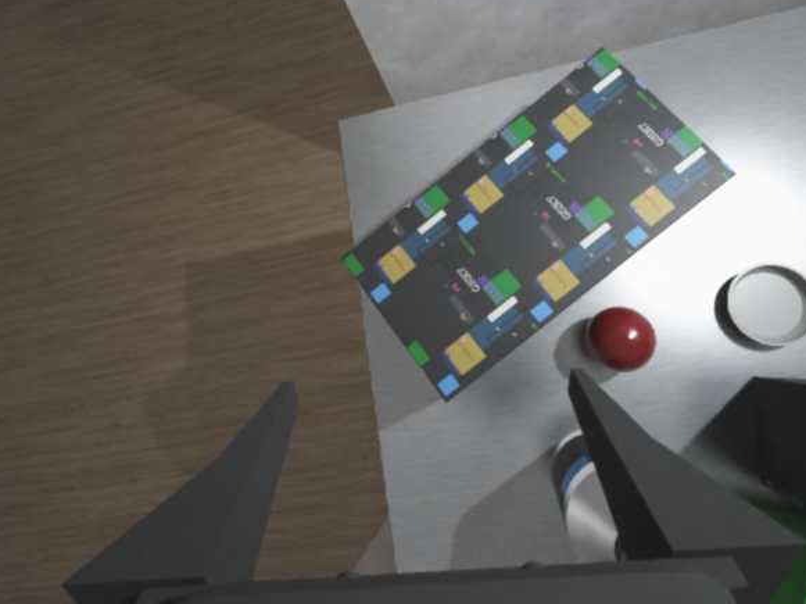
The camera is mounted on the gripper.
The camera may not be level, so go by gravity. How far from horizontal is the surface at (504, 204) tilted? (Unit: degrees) 0°
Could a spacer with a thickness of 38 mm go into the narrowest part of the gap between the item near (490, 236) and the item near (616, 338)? no
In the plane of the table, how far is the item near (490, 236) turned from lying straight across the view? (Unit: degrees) 37°
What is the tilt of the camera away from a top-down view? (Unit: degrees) 15°
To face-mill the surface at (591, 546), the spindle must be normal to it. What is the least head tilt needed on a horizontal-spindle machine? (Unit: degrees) 37°
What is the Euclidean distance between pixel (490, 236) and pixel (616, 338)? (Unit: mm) 117 mm
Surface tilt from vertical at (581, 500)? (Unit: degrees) 37°
